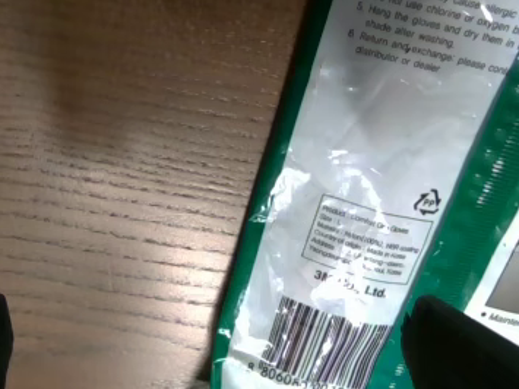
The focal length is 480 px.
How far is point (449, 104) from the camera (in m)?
0.128
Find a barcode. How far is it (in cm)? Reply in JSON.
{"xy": [323, 350], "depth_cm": 15.8}
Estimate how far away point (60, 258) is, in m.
0.156
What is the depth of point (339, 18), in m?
0.124
